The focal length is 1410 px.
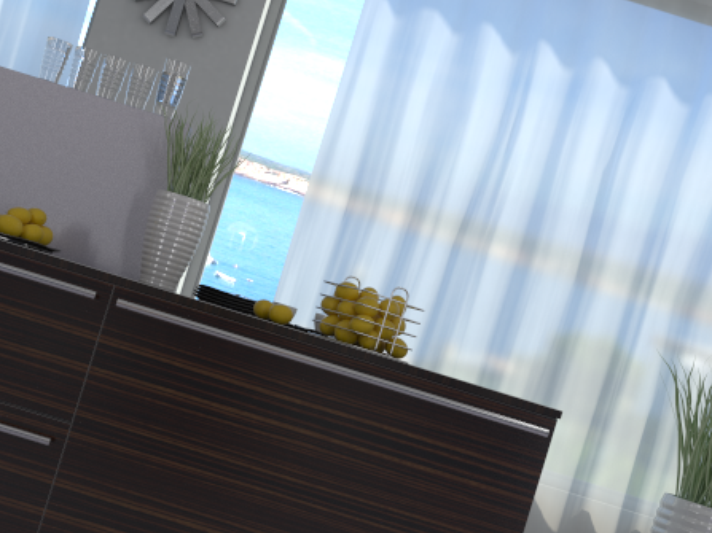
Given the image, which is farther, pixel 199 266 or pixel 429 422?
pixel 199 266

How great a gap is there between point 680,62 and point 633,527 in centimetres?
225

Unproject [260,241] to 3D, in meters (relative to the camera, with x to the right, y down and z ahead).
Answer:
(-0.47, -0.12, 6.94)

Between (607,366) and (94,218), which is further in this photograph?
(607,366)

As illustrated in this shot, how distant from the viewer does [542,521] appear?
6709 millimetres

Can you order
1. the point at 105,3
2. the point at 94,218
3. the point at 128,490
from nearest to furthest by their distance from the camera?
the point at 128,490, the point at 94,218, the point at 105,3

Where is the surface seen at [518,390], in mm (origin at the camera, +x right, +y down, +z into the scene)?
(774, 594, 6739)

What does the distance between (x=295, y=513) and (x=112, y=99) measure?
1271 millimetres

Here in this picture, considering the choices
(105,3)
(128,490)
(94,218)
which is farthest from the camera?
(105,3)

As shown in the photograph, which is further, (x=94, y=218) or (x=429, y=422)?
(x=94, y=218)

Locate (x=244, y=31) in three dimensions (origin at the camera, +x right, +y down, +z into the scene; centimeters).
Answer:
(-53, -111, 670)

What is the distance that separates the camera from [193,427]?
329 centimetres

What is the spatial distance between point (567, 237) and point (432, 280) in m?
0.69

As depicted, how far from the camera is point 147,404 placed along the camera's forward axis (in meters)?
3.28

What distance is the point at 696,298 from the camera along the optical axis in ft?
22.4

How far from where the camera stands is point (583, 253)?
22.2 feet

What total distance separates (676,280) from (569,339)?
58cm

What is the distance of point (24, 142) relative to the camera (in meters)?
3.77

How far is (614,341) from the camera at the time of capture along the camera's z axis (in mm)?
6747

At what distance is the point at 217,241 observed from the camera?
693cm

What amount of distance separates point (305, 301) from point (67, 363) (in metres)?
3.47

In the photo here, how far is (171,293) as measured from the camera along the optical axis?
10.8ft

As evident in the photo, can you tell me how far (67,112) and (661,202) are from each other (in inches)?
148
